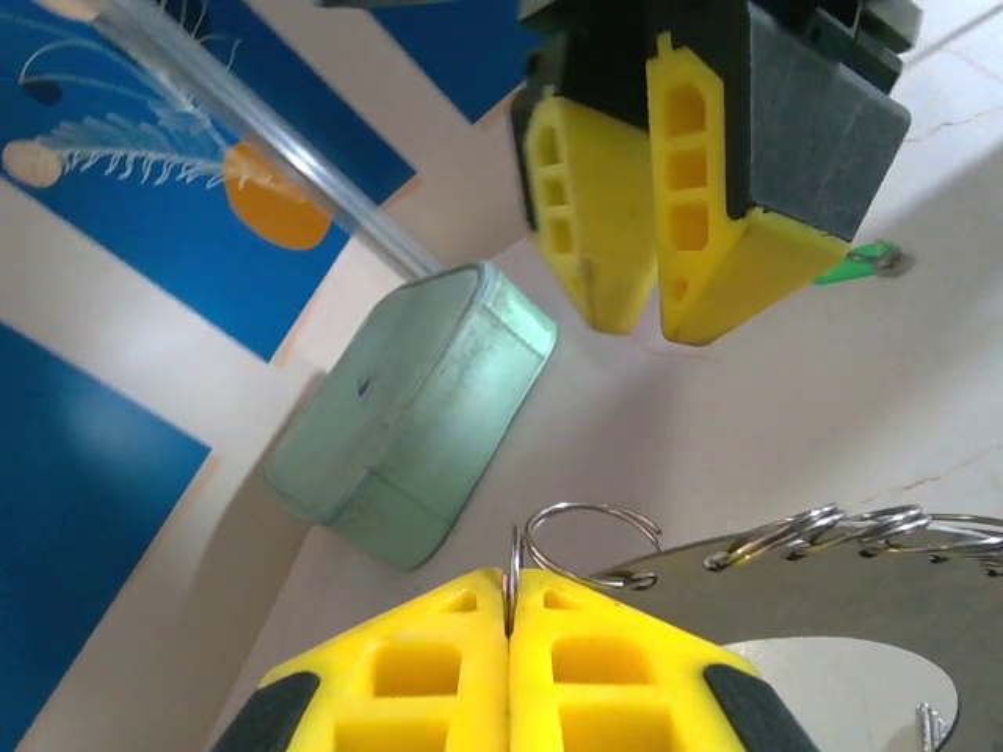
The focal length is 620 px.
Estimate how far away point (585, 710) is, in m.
0.059
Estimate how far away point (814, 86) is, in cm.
11.7
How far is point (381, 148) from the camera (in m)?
0.820
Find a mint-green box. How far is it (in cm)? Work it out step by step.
Position in the image: (406, 415)
Edge pixels: (337, 533), (493, 265)
Size in pixels = sqrt((493 - 337)**2 + (533 - 265)**2) = 310 px
Actual size ~ 24.2 cm
Distance = focal length * actual size / size in pixels = 620 * 24.2 / 310 = 48.4 cm
